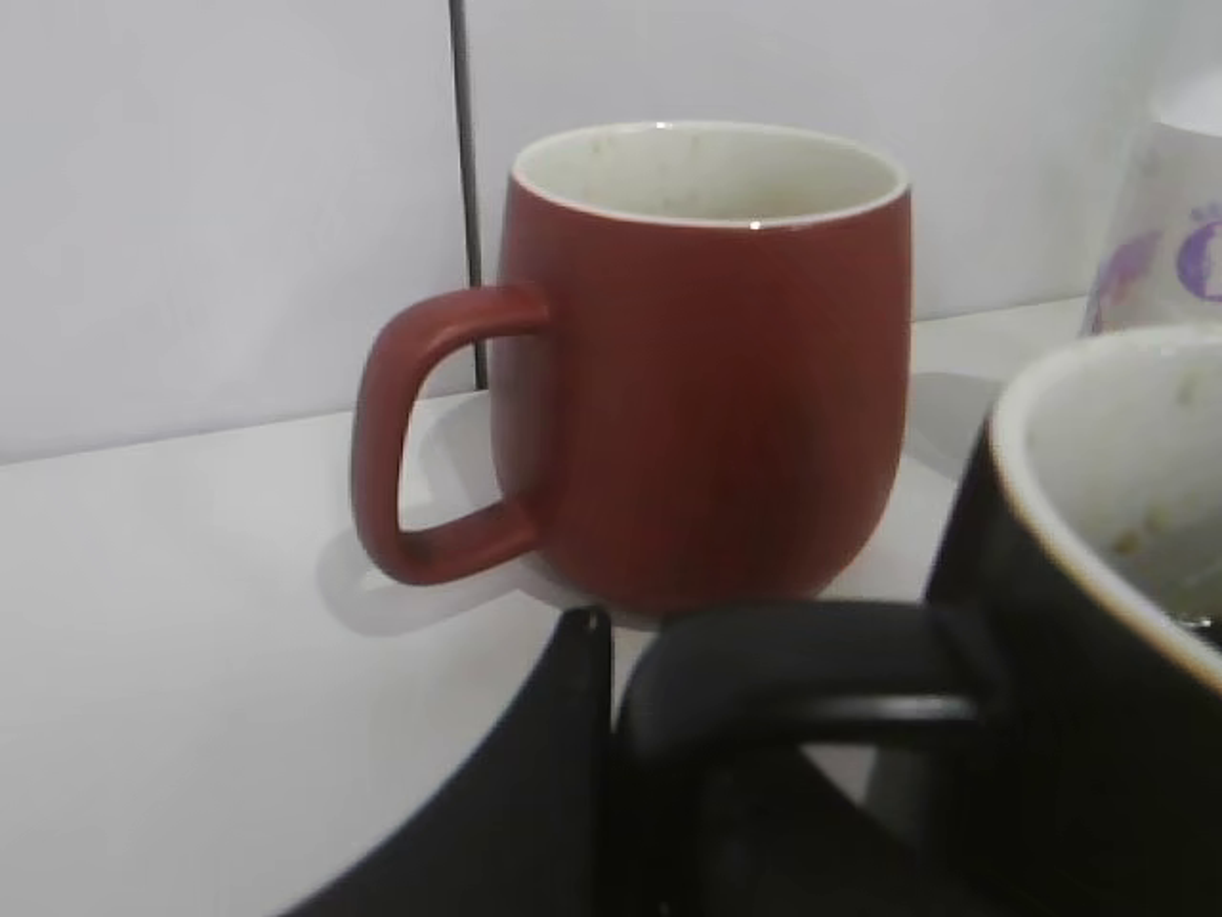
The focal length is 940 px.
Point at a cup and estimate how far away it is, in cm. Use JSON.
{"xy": [694, 316], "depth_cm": 15.8}
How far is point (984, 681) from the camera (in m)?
0.077
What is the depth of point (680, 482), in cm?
17.1
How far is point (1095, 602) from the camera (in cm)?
6.9
